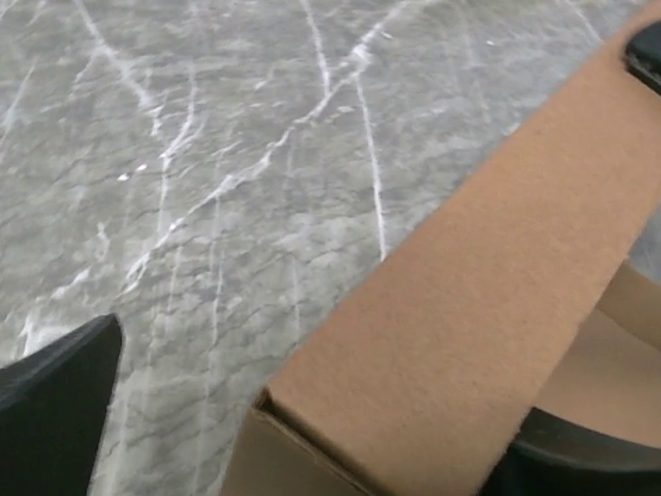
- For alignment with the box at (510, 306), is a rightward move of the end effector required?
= Yep.
